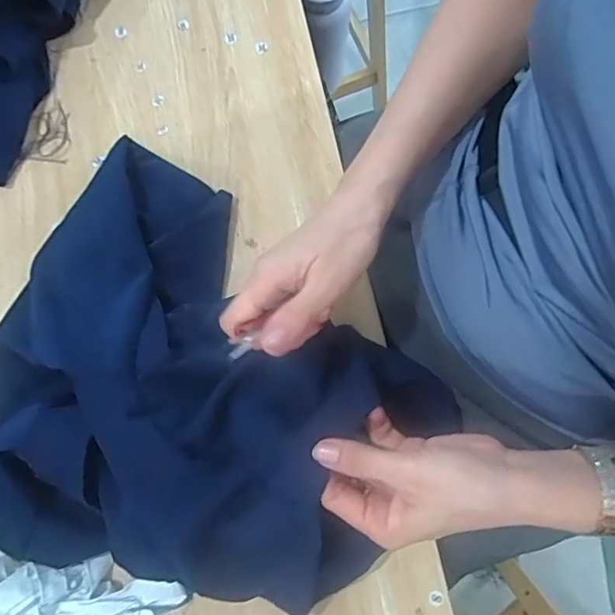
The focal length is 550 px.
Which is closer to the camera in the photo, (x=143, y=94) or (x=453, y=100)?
(x=453, y=100)

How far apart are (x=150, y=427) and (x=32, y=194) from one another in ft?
0.86

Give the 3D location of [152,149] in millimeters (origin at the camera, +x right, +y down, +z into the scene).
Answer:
(-141, -143, 500)

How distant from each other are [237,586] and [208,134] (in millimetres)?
374

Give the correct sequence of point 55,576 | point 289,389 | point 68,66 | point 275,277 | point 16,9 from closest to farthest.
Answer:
point 275,277, point 289,389, point 55,576, point 16,9, point 68,66

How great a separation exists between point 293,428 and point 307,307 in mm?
82

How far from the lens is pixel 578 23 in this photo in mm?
231

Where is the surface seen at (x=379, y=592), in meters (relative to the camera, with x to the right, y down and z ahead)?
(0.056, 0.224, 0.432)

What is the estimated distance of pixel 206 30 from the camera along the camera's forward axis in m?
0.53

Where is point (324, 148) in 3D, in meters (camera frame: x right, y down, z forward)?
(0.016, -0.144, 0.503)

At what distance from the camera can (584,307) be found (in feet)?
1.05

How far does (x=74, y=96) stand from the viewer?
51.3 cm

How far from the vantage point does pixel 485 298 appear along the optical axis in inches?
14.78

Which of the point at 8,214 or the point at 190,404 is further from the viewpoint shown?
the point at 8,214

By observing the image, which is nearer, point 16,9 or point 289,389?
point 289,389

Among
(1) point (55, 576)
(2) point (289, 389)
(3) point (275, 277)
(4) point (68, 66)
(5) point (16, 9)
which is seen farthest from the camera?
(4) point (68, 66)

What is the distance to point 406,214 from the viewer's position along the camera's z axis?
1.378 feet

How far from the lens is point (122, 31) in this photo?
52.7 centimetres

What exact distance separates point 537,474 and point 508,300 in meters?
0.11

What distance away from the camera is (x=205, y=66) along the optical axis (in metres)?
0.52

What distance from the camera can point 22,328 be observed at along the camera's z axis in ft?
1.48

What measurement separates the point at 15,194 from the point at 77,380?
22.2 cm

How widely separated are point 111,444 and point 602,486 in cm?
29.5
